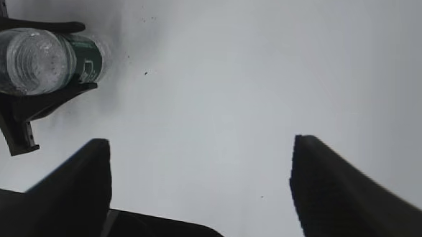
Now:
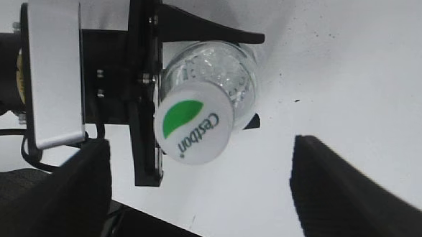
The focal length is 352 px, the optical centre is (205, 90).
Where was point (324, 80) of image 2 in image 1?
[159, 53]
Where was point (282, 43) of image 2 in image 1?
[123, 33]
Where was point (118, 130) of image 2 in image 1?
hidden
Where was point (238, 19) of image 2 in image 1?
[89, 23]
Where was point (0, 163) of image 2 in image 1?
out of view
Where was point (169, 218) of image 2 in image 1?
hidden
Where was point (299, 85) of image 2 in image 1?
[144, 61]
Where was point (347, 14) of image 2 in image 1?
out of view
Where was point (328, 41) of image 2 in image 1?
[152, 22]
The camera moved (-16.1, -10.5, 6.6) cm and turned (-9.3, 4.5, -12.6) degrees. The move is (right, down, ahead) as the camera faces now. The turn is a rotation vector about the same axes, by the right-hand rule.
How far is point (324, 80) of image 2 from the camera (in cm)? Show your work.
In image 1: (159, 53)
Lens distortion: small
Without the rotation = (159, 53) rotated by (9.3, -4.5, 12.6) degrees = (145, -20)
Parallax in x = 145 − 324 = -179 px
Pixels from centre = 145 − 205 = -60 px
Depth = (focal length × move right − pixels from centre × move ahead) ÷ parallax = (352 × (-16.1) − (-60) × 6.6) ÷ (-179) = (-5667.2 − (-396)) ÷ (-179) = -5271.2 ÷ (-179) = 29.4 cm
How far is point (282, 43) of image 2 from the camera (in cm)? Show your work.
In image 1: (123, 33)
Lens distortion: small
Without the rotation = (123, 33) rotated by (9.3, -4.5, 12.6) degrees = (111, -50)
Parallax in x = 111 − 282 = -171 px
Pixels from centre = 111 − 205 = -94 px
Depth = (focal length × move right − pixels from centre × move ahead) ÷ parallax = (352 × (-16.1) − (-94) × 6.6) ÷ (-171) = (-5667.2 − (-620.4)) ÷ (-171) = -5046.8 ÷ (-171) = 29.5 cm
